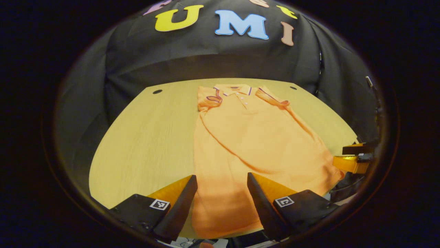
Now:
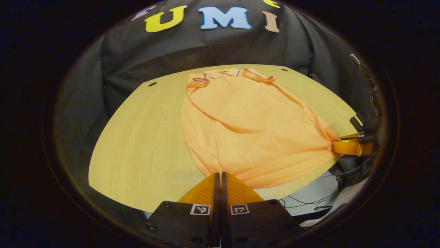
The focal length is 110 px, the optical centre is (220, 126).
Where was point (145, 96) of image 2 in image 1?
[149, 105]
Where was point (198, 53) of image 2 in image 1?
[209, 62]
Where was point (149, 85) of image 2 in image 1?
[153, 92]
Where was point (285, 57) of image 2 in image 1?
[294, 73]
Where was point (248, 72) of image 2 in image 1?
[262, 92]
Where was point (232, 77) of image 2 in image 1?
[245, 96]
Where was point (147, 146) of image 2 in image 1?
[157, 175]
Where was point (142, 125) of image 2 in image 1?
[148, 147]
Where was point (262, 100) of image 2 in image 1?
[277, 129]
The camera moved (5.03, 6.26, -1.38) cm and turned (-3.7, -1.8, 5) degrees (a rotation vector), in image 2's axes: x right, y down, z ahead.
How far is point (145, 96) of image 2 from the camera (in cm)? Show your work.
Same point in image 1: (149, 105)
Lens distortion: too large to triangulate
Depth ≈ 40.5 cm
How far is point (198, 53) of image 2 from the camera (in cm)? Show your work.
Same point in image 1: (209, 62)
Lens distortion: too large to triangulate
Depth ≈ 58.1 cm
